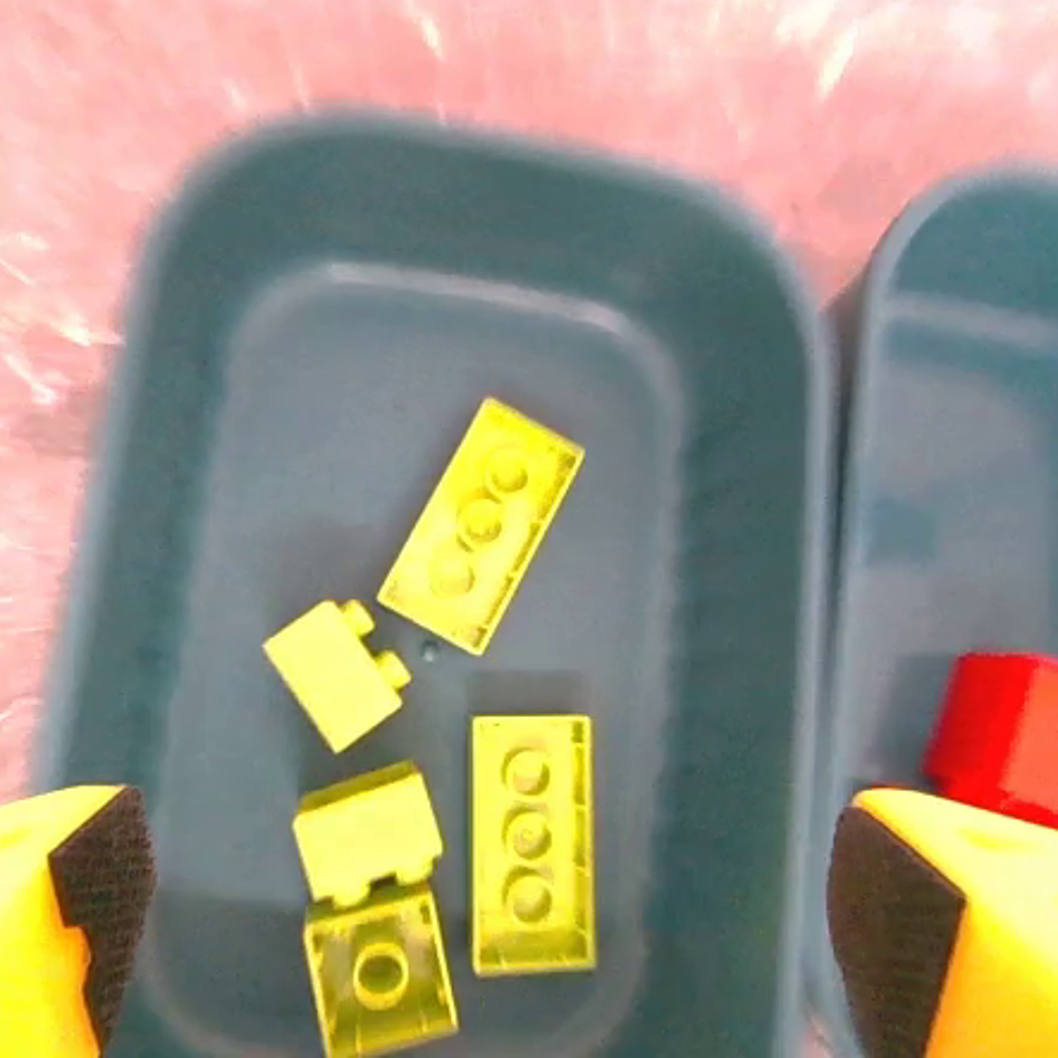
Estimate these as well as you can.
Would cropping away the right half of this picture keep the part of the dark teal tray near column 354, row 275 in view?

Yes.

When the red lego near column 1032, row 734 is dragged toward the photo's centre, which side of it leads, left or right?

Left.

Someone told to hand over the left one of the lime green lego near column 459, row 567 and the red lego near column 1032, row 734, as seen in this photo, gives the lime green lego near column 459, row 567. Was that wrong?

No.

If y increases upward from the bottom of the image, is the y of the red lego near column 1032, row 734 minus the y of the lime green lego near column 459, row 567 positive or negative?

Negative.

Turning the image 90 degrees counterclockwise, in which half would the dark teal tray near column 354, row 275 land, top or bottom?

Bottom.

